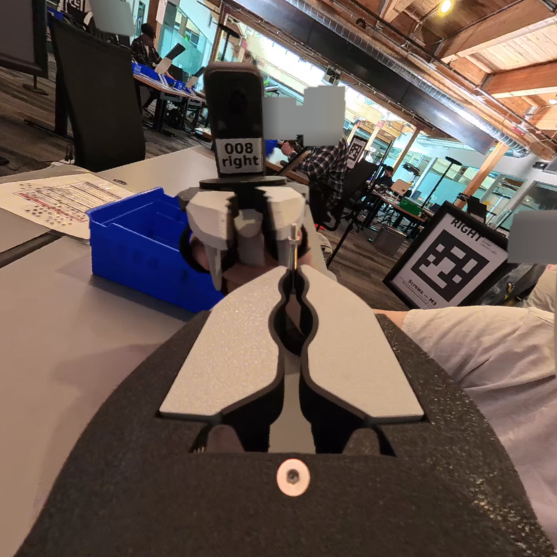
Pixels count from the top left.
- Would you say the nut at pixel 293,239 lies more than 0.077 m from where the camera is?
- yep
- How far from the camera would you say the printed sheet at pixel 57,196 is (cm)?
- Its depth is about 58.0 cm.
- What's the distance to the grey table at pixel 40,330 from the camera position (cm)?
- Roughly 33.0 cm from the viewpoint.
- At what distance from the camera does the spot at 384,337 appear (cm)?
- The camera is 8.4 cm from the spot at 384,337.
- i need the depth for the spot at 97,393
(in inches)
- Estimated at 11.6 in.
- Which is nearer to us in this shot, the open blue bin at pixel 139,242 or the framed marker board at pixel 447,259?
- The open blue bin is closest.
